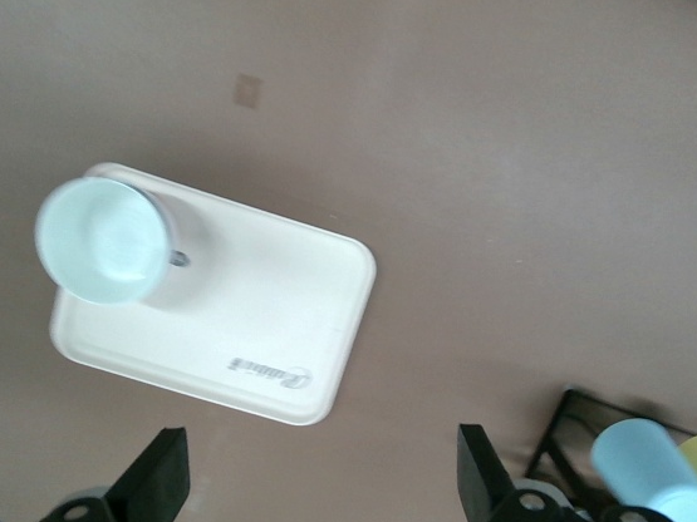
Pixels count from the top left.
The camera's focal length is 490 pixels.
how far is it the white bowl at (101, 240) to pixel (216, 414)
22.5 centimetres
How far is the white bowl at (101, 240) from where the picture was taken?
48.5 centimetres
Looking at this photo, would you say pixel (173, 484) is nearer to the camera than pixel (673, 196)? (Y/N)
Y
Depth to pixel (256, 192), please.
49.3 centimetres
